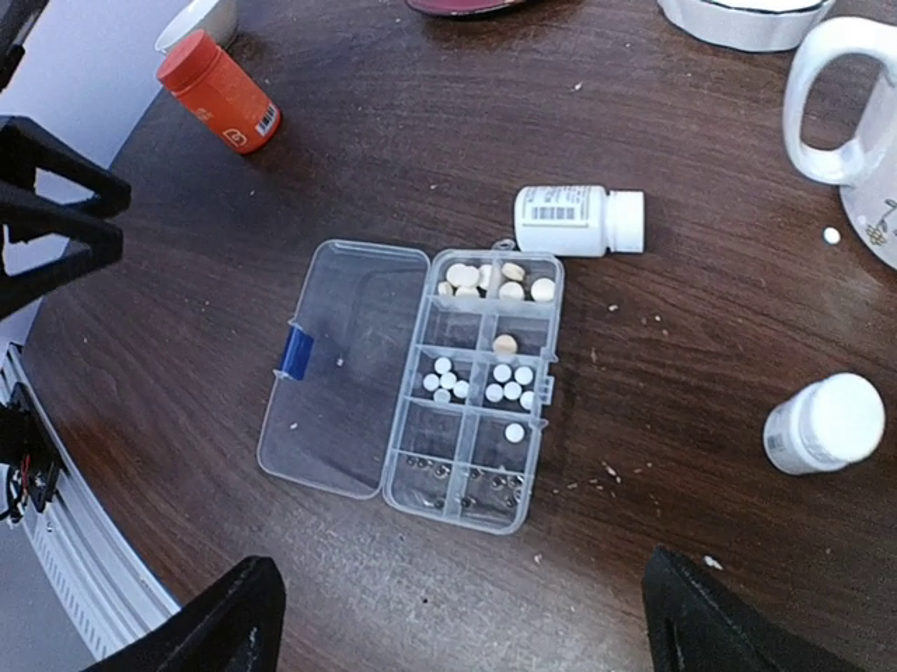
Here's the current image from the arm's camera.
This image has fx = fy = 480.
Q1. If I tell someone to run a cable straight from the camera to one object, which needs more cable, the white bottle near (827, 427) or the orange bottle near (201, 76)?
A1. The orange bottle.

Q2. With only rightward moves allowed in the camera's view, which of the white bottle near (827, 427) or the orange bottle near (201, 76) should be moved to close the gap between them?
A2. The orange bottle.

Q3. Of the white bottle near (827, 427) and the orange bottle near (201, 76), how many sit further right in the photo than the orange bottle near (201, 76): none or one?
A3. One.

